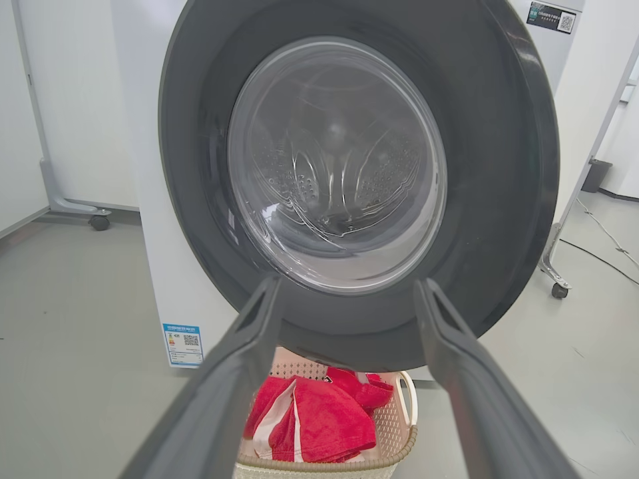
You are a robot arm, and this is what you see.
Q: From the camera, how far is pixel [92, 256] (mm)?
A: 853 mm
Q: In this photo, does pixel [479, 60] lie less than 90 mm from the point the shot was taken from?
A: nope
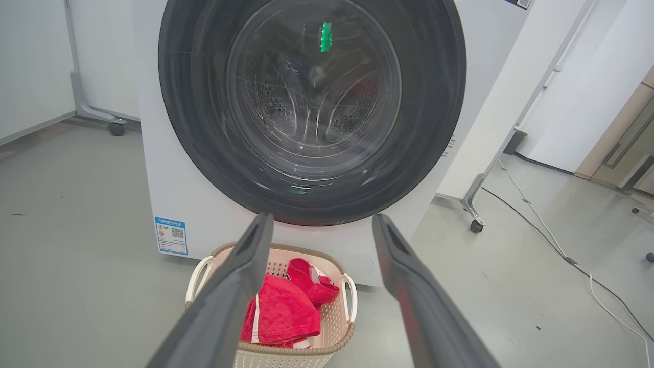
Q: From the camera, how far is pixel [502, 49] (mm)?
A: 342 mm
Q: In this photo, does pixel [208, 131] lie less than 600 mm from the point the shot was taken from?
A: yep
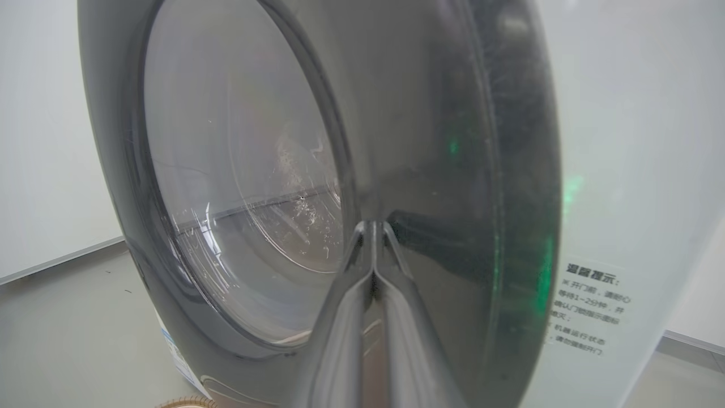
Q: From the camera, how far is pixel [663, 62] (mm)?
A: 82 mm
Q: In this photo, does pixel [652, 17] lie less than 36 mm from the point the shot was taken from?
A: nope
